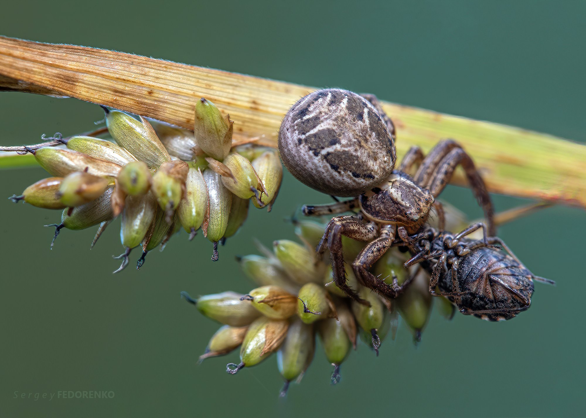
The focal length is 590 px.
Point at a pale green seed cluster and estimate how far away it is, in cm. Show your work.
Location: (156, 180)
Edge pixels: (13, 196), (280, 173)
Apparent span = sqrt((280 - 13)**2 + (196 - 173)**2) = 268 px
Actual span ~ 1.1 cm
Distance = focal length * actual span / apparent span = 590 * 1.1 / 268 = 2.4 cm
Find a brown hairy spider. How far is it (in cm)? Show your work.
Location: (354, 166)
Edge pixels: (296, 103), (491, 234)
Apparent span = sqrt((491 - 296)**2 + (234 - 103)**2) = 235 px
Actual span ~ 1.1 cm
Distance = focal length * actual span / apparent span = 590 * 1.1 / 235 = 2.8 cm
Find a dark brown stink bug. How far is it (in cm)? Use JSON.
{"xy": [474, 272], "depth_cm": 2.8}
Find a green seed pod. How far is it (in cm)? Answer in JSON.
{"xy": [216, 208], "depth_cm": 2.5}
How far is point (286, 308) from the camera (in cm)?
2.8
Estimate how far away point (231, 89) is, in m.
0.030
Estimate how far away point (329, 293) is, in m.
0.028
